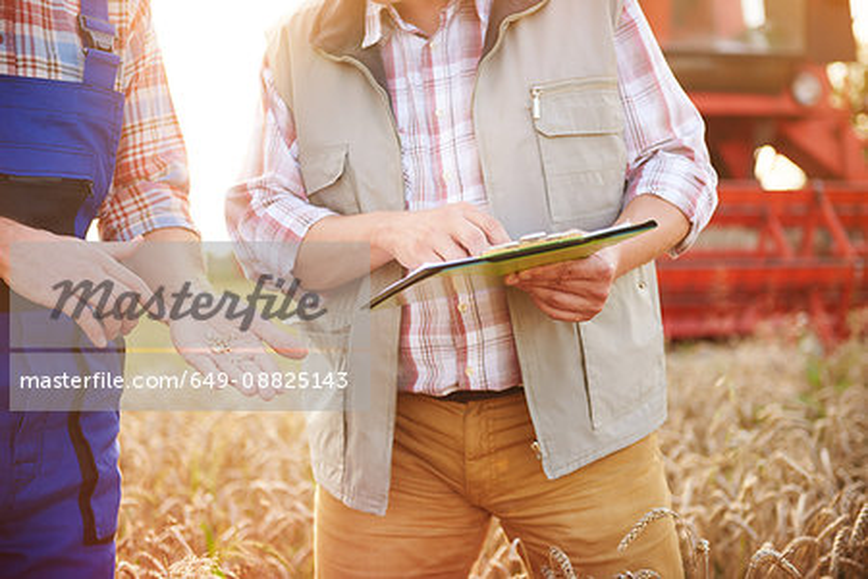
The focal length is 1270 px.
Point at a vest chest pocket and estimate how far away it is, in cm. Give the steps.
Position in the image: (581, 149)
Edge pixels: (573, 80), (589, 228)
Apparent size = √((589 - 573)² + (228 - 80)²) = 149 px
Actual size ≈ 18.9 cm
Depth = focal length × actual size / apparent size = 1270 × 18.9 / 149 = 161.1 cm
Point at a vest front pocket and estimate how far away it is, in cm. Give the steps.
Position in the image: (623, 350)
Edge pixels: (610, 423), (641, 267)
Apparent size = √((641 - 610)² + (423 - 267)²) = 159 px
Actual size ≈ 20.4 cm
Depth = focal length × actual size / apparent size = 1270 × 20.4 / 159 = 162.9 cm
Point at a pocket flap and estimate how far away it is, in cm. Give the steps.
Position in the image: (577, 109)
Edge pixels: (535, 109), (622, 107)
Apparent size = √((622 - 535)² + (109 - 107)²) = 87 px
Actual size ≈ 11.0 cm
Depth = focal length × actual size / apparent size = 1270 × 11.0 / 87 = 160.6 cm
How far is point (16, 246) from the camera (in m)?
1.400
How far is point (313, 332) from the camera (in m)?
1.709
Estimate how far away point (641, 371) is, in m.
1.639
